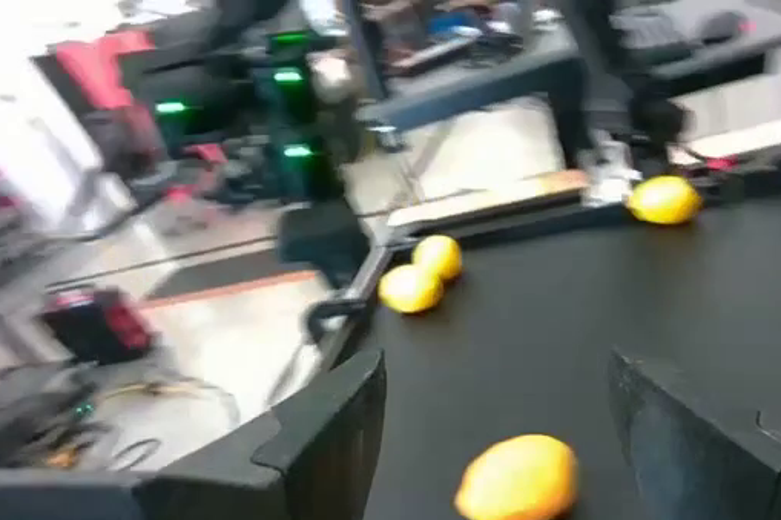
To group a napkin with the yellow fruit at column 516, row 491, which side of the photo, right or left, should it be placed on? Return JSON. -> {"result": "right"}
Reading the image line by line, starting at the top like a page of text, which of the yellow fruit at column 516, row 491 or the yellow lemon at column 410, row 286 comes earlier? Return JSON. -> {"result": "the yellow lemon"}
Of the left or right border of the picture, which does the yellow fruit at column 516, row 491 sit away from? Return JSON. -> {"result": "left"}
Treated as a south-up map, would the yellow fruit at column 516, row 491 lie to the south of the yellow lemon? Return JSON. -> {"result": "no"}
